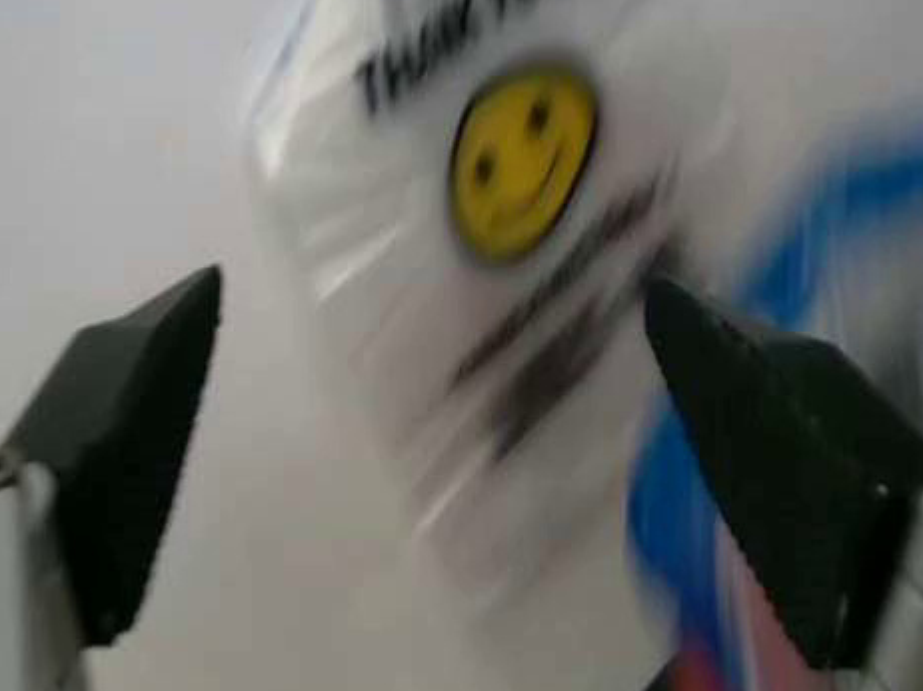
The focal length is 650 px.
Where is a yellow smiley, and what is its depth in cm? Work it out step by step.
Location: (524, 144)
Opposite edges: (457, 135), (575, 184)
Size in the image = sqrt((575 - 457)^2 + (184 - 135)^2) = 128 px
Physical size ≈ 8.4 cm
Distance from the camera = focal length * physical size / size in the image = 650 * 8.4 / 128 = 42.7 cm
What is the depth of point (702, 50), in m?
0.423
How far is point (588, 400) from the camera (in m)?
0.473
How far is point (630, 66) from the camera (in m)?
0.413
